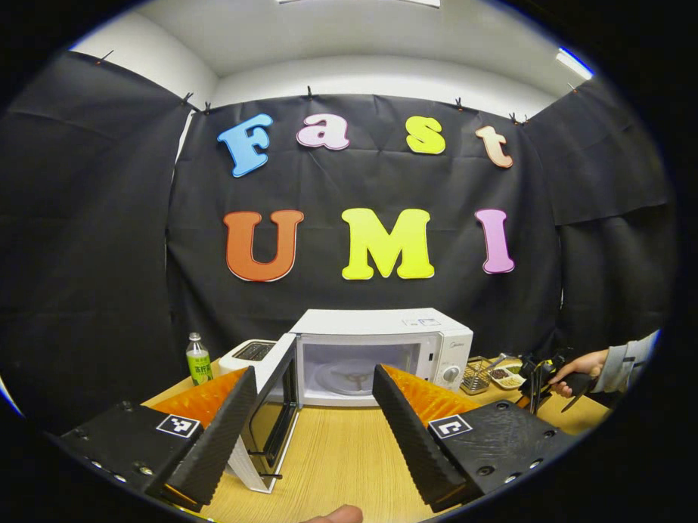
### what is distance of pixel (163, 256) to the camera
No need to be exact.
~0.74 m.

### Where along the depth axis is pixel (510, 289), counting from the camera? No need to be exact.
~0.87 m.

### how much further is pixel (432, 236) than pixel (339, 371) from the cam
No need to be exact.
~0.23 m.

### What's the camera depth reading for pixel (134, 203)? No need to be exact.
~0.60 m.

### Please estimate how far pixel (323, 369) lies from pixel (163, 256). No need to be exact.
~0.76 m.

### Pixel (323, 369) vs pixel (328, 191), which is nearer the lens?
Pixel (323, 369).

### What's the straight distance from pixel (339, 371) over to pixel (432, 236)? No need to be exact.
~0.64 m.

